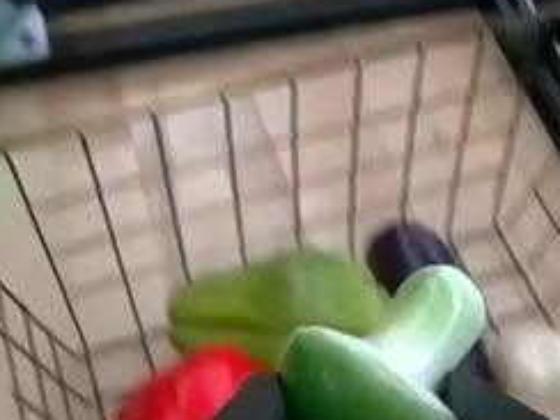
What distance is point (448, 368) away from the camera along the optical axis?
10.6cm

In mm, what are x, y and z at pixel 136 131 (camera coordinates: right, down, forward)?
(-85, -45, 450)

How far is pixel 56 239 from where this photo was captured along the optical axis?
40.6 centimetres

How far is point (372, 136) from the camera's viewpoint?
45.2cm

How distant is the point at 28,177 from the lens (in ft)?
1.42

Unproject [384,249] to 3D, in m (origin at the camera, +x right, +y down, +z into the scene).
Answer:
(0.051, 0.020, 0.366)

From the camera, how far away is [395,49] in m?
0.49

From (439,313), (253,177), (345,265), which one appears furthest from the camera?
(253,177)

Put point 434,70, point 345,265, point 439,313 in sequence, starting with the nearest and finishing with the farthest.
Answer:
point 439,313
point 345,265
point 434,70

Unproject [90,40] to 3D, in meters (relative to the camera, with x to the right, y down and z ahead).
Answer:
(-0.117, -0.104, 0.475)

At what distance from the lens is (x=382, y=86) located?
475 millimetres

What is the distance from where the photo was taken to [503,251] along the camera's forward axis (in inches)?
15.99

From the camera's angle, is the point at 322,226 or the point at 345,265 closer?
the point at 345,265

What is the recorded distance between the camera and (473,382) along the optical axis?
0.10 m

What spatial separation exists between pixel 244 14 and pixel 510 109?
0.18 m

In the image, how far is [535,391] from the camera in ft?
1.07

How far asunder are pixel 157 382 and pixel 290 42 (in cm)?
27.5

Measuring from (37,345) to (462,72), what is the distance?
305 millimetres

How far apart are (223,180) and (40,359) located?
0.14 metres

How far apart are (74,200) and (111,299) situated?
0.07 metres

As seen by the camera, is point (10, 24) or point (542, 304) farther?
point (10, 24)

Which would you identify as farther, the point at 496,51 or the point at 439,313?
the point at 496,51

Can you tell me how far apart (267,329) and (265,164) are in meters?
0.14
